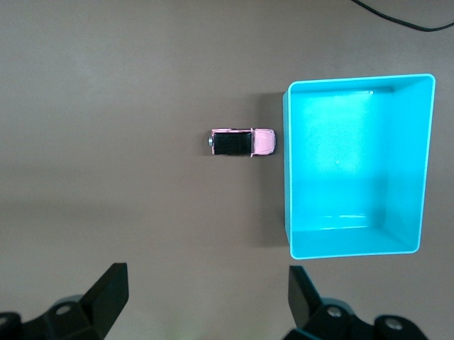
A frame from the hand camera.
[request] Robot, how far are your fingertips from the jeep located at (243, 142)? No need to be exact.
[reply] ~15 in
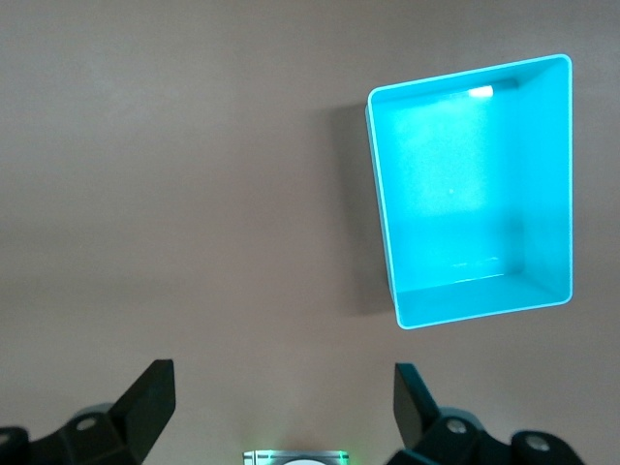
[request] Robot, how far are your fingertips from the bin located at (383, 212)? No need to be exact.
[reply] ~15 in
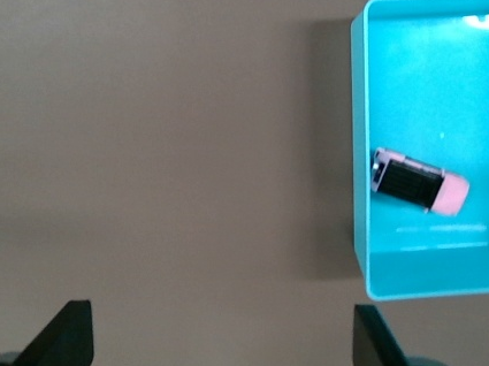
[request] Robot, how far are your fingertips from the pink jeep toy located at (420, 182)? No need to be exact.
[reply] ~16 in
